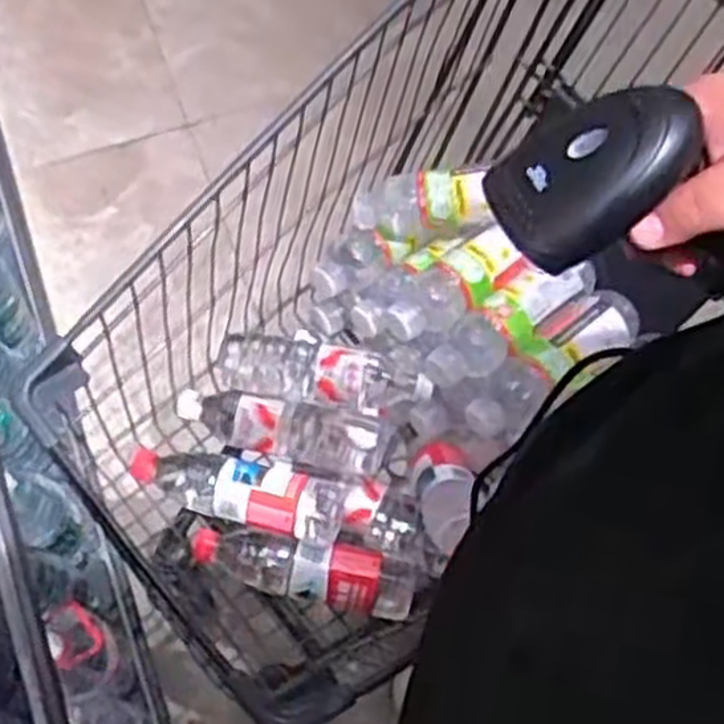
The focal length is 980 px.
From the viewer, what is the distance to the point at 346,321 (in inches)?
44.12

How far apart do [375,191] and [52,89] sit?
38.21 inches

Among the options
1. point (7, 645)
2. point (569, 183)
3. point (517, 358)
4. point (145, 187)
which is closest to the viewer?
point (569, 183)

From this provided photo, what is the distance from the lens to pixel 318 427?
1.025 meters

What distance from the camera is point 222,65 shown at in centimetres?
188.7

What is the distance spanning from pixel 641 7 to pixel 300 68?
106.7 cm

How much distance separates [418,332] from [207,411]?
0.252m

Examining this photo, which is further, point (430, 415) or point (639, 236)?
point (430, 415)

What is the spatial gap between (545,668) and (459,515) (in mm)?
523

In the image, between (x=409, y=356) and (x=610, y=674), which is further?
(x=409, y=356)

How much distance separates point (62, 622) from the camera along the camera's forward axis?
99.8cm

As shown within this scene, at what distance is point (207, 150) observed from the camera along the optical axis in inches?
71.42

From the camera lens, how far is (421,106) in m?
1.023

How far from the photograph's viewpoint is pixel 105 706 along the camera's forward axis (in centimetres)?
107.9

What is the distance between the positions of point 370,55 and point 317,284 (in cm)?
30.5

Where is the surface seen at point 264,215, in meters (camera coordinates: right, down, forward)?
(-0.098, -0.146, 0.971)

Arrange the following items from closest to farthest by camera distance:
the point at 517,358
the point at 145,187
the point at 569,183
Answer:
the point at 569,183, the point at 517,358, the point at 145,187

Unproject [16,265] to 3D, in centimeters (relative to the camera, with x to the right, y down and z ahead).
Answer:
(-51.3, -14.3, 142.6)

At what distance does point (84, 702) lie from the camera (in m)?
1.042

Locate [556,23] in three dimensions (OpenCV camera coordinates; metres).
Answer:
(0.192, -0.338, 0.988)

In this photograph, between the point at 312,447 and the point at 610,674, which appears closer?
the point at 610,674

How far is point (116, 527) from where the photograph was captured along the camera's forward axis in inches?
40.33

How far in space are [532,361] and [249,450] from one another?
0.312m
